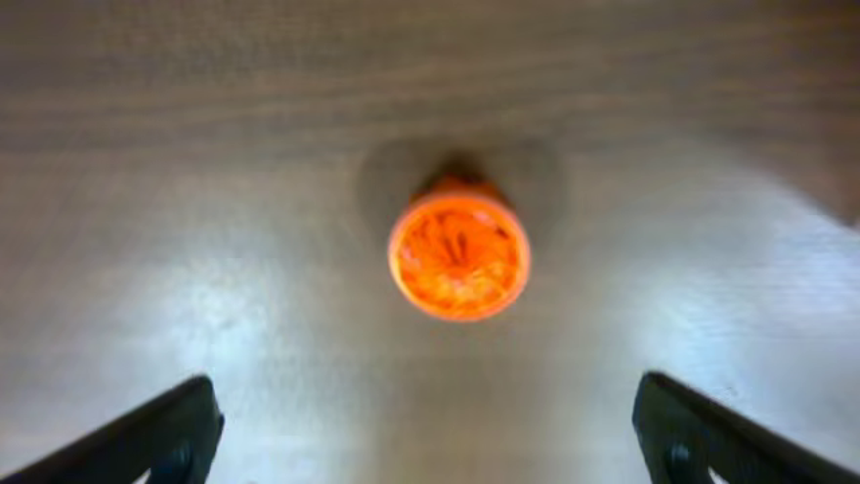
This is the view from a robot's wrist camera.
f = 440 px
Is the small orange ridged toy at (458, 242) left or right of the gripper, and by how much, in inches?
right: 0.4 in
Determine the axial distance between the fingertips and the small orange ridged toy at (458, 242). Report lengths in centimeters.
7.1 cm
